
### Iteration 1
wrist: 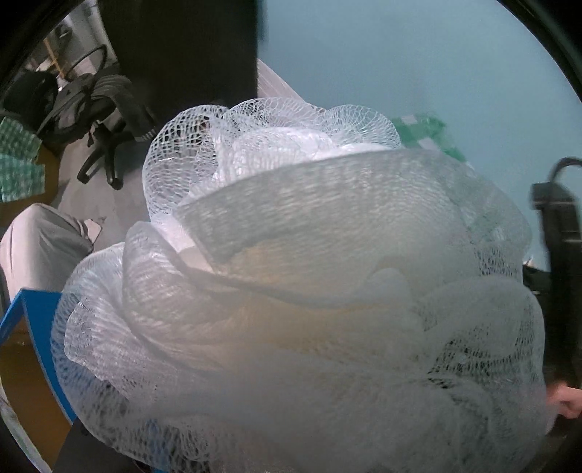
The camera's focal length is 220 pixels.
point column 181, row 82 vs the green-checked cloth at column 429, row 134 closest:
green-checked cloth at column 429, row 134
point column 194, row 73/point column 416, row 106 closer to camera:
point column 416, row 106
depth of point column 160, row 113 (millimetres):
681

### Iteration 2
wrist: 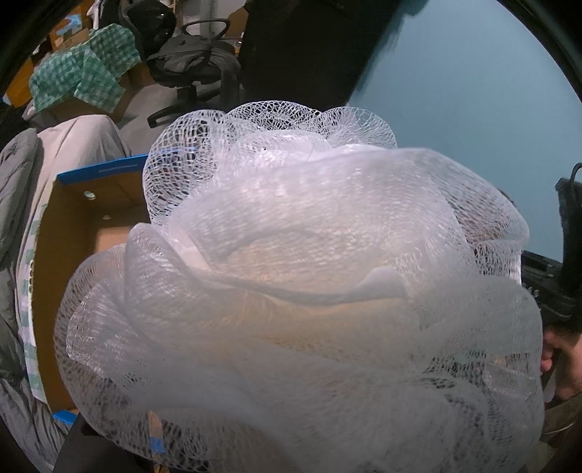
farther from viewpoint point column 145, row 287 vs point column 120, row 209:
point column 120, row 209
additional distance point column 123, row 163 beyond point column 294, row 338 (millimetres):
108
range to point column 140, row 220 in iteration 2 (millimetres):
282
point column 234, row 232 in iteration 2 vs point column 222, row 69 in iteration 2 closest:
point column 234, row 232 in iteration 2
